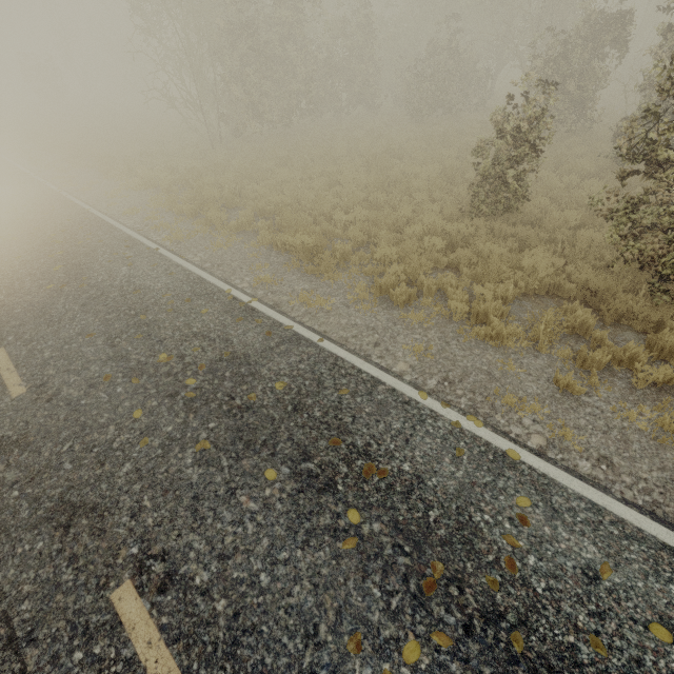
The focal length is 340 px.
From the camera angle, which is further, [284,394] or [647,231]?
[647,231]

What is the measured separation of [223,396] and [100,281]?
4.84 m

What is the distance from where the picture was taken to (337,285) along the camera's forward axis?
714 cm

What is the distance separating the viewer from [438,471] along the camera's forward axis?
12.3 feet

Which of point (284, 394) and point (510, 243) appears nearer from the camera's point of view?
point (284, 394)

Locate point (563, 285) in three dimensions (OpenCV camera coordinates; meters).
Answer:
(4.50, -1.01, 6.68)

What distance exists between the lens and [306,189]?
12.0 metres

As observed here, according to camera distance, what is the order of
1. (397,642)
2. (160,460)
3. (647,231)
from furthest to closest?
1. (647,231)
2. (160,460)
3. (397,642)

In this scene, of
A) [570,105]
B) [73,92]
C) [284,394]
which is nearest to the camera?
[284,394]

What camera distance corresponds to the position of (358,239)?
8211 mm

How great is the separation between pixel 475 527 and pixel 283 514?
6.23ft

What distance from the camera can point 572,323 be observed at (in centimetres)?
554

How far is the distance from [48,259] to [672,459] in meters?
12.2

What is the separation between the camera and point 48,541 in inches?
131

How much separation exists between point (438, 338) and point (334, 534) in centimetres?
356

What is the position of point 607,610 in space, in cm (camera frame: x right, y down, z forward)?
(222, 225, 277)

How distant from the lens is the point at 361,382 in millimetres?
4824

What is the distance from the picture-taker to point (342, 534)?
3266 mm

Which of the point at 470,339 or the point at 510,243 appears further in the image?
the point at 510,243

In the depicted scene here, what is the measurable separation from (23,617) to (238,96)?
63.2ft

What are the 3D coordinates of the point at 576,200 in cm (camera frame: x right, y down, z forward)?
(669, -381, 941)

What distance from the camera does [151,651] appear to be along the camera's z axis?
2670mm

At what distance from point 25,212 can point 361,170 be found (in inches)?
454
